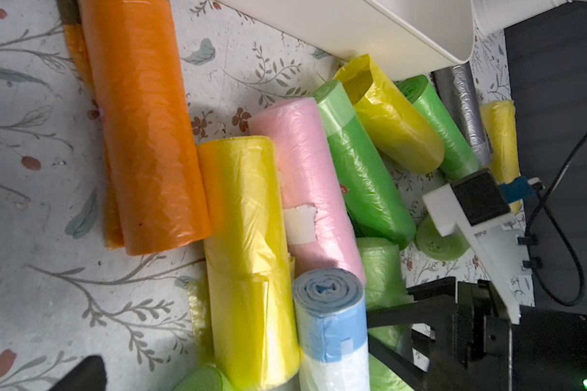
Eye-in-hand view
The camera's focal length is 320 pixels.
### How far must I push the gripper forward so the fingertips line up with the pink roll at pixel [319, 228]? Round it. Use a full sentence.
The forward distance from the fingertips along the tool axis to the pink roll at pixel [319, 228] is 4 in.

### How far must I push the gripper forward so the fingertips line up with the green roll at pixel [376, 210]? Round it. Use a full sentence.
The forward distance from the fingertips along the tool axis to the green roll at pixel [376, 210] is 7 in.

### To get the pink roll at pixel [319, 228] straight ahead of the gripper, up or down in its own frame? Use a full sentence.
For pointing at the pink roll at pixel [319, 228], the required vertical shift in the gripper frame is down.

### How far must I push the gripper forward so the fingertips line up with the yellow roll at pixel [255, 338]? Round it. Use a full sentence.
The forward distance from the fingertips along the tool axis to the yellow roll at pixel [255, 338] is 2 in.

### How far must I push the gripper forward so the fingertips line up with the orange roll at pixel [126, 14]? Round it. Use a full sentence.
The forward distance from the fingertips along the tool axis to the orange roll at pixel [126, 14] is 4 in.

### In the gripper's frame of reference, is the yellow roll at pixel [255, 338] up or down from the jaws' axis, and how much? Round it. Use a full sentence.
The gripper's vertical error to the yellow roll at pixel [255, 338], expressed in its own frame, is 2 in down.

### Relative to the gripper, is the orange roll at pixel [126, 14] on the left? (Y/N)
Y

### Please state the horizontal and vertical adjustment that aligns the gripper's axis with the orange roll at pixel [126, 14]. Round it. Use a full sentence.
To line the gripper up with the orange roll at pixel [126, 14] in its own frame, it should move 2 in left and 3 in up.

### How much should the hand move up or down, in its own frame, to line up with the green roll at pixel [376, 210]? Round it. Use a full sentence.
In the gripper's frame, the vertical correction needed to align with the green roll at pixel [376, 210] is 2 in down.

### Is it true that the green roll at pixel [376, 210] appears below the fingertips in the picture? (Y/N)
N.

